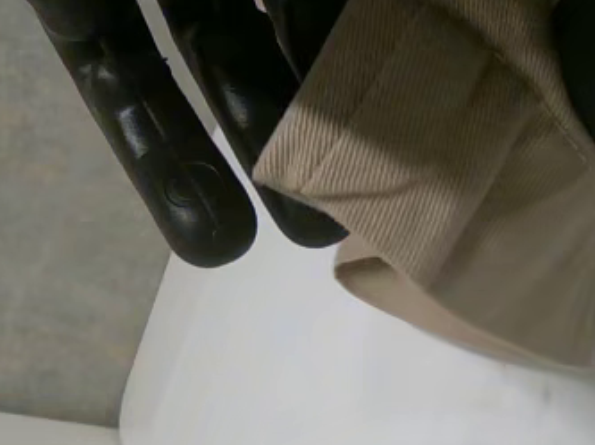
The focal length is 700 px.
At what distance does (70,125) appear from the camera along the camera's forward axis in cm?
73.7

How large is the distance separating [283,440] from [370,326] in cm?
10.2

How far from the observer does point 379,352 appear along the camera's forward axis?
12.96 inches

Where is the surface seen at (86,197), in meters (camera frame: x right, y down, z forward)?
(-0.213, -0.025, 0.757)

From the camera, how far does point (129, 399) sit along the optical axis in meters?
0.780

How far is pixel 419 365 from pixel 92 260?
54.5 cm

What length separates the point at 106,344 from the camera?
0.797 meters

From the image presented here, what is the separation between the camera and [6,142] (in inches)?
28.46

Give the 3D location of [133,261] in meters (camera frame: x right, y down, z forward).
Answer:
(-0.174, 0.043, 0.785)

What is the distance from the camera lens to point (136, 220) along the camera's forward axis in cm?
77.7

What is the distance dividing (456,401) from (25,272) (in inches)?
23.35

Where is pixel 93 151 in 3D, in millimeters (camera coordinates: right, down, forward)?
(-203, -72, 749)

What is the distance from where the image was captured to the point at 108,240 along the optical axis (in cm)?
77.3

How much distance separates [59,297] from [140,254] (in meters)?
0.092

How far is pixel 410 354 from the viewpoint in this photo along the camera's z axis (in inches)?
12.00

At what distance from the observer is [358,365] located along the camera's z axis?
13.53 inches
